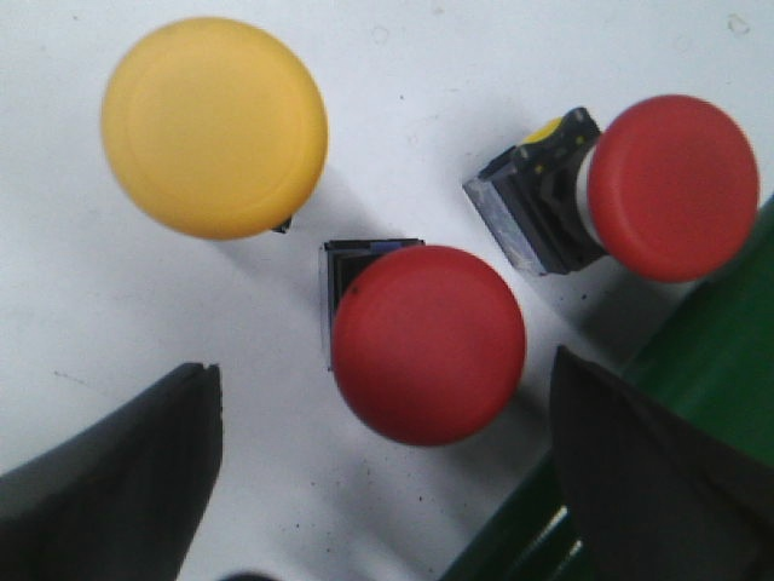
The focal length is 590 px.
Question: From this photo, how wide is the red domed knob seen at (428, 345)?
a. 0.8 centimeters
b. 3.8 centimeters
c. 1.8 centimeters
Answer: b

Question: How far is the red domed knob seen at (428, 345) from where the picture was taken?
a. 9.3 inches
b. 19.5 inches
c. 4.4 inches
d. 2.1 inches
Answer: c

